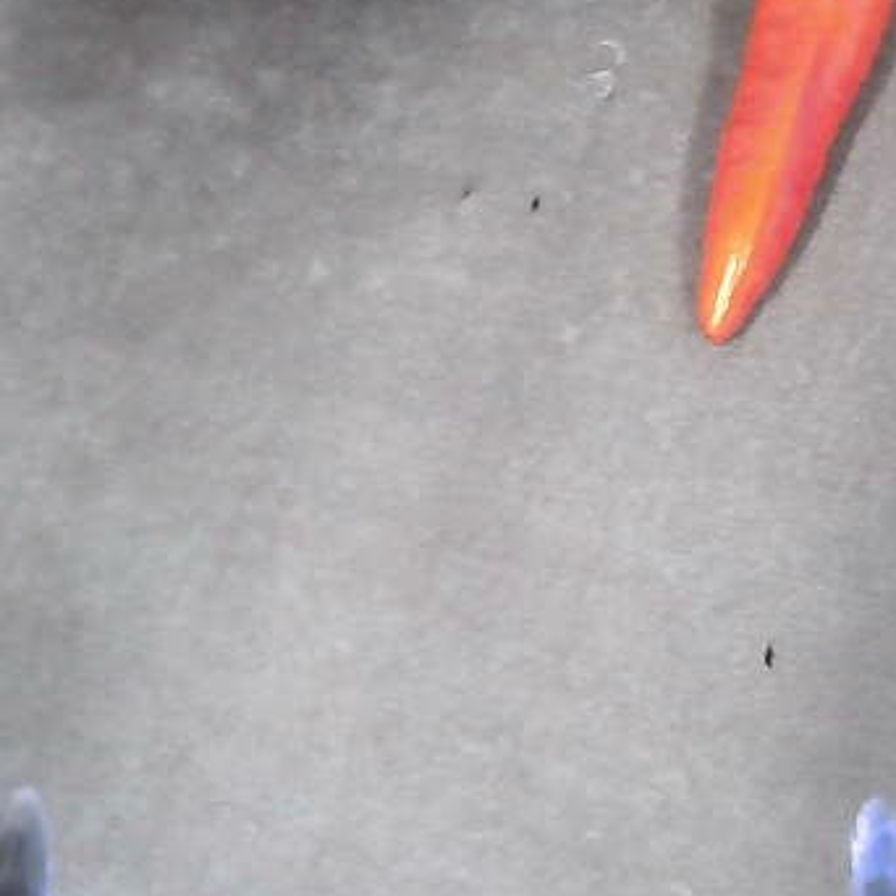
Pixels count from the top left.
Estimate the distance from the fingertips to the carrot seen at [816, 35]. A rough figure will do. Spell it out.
Twenty-nine centimetres.
